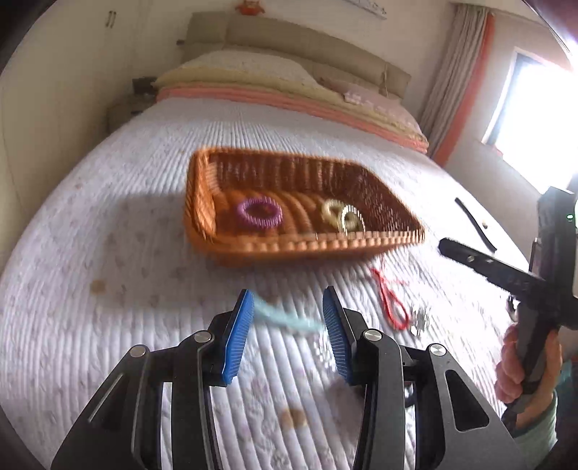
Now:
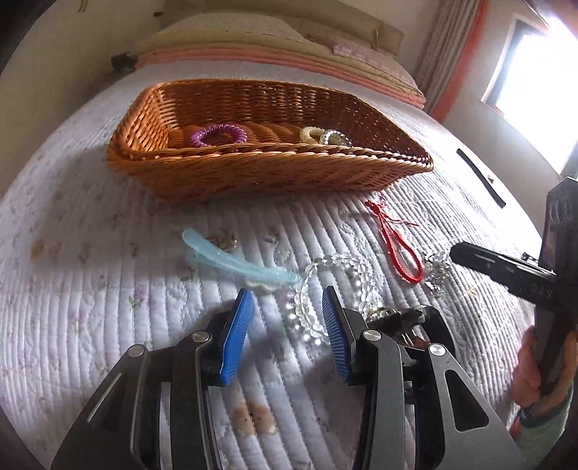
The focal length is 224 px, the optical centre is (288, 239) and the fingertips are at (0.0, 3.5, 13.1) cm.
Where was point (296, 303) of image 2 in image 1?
[320, 343]
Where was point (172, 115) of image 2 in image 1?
[215, 179]
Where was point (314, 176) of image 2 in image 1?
[334, 254]
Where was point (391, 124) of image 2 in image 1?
[394, 199]
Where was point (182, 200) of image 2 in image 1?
[236, 265]
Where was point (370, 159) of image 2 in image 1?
[376, 244]
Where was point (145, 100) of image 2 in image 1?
[198, 169]
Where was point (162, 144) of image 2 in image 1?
[211, 210]
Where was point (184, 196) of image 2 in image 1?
[238, 264]
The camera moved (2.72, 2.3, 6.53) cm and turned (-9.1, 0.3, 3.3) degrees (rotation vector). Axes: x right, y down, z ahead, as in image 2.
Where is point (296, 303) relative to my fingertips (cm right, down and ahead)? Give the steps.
Same point in image 1: (320, 343)
Lens distortion: too large to triangulate
Estimated depth ≈ 13.3 cm
Right of the camera = (x - centre x) * depth / focal length = (296 - 288) * 13.3 / 224 = 0.5 cm
Down from the camera = (y - centre y) * depth / focal length = (303 - 239) * 13.3 / 224 = 3.8 cm
From the fingertips = (right, down, depth) - fingertips = (0.5, 3.8, 13.3) - (0.0, 3.5, 13.1) = (0.5, 0.3, 0.2) cm
Between the fingers? yes
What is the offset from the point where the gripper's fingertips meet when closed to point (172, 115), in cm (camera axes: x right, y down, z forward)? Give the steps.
Same point in image 1: (215, 179)
Lens distortion: too large to triangulate
Estimated depth ≈ 20.5 cm
Right of the camera ≈ -13.7 cm
Down from the camera ≈ -14.5 cm
From the fingertips = (right, down, depth) - fingertips = (-13.7, -14.5, 20.5) - (0.0, 3.5, 13.1) = (-13.7, -18.0, 7.4) cm
Between the fingers? no
